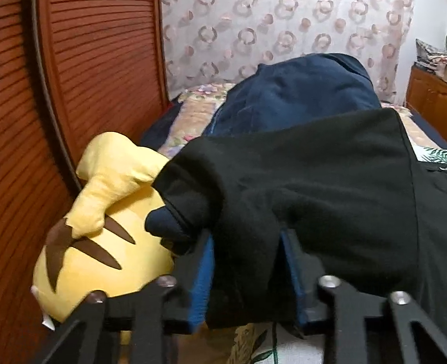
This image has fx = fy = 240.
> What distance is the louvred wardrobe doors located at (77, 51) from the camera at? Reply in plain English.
The estimated depth of the louvred wardrobe doors located at (77, 51) from the camera is 18.7 in.
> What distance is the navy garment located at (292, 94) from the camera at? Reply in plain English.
The estimated depth of the navy garment located at (292, 94) from the camera is 8.9 in.
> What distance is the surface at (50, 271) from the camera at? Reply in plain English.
The estimated depth of the surface at (50, 271) from the camera is 9.3 in.
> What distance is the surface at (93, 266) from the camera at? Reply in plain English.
The estimated depth of the surface at (93, 266) from the camera is 10.5 in.
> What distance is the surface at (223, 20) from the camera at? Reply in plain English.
The estimated depth of the surface at (223, 20) from the camera is 65.4 in.
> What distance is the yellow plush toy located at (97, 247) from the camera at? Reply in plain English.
The estimated depth of the yellow plush toy located at (97, 247) from the camera is 11.2 in.
